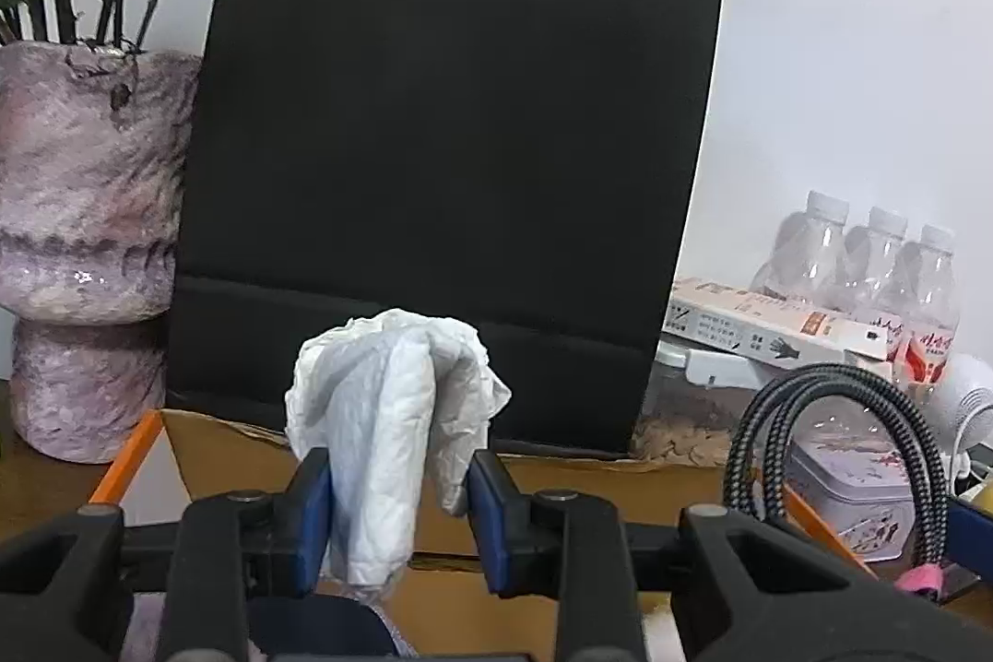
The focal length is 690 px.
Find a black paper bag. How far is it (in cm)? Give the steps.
Location: (454, 180)
Edges: (188, 150), (685, 220)
Size in pixels = sqrt((685 - 188)^2 + (220 - 150)^2) = 502 px
True size ≈ 24.9 cm
Distance = focal length * true size / size in pixels = 690 * 24.9 / 502 = 34.2 cm
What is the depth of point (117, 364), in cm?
36.5
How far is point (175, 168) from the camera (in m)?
0.345
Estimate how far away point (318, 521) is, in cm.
11.0
